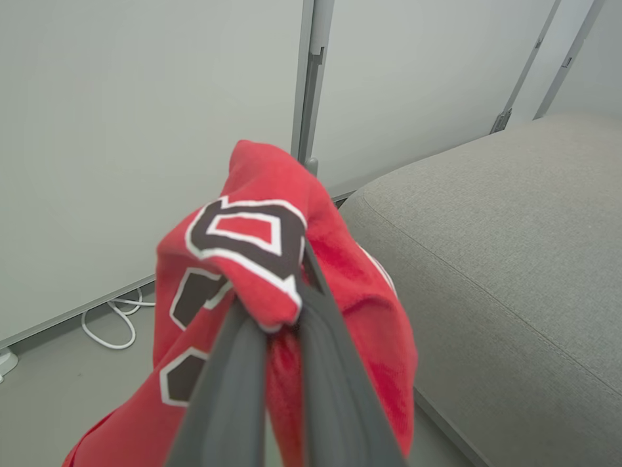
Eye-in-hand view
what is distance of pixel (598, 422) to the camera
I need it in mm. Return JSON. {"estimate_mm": 337}
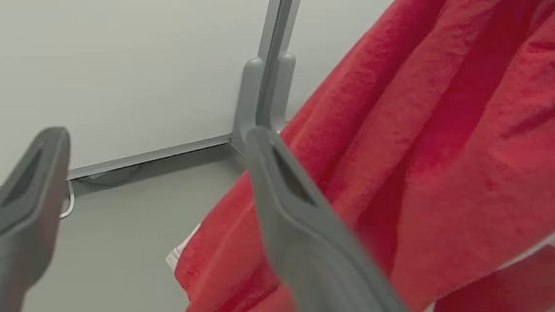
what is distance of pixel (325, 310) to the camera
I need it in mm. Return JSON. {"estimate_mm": 72}
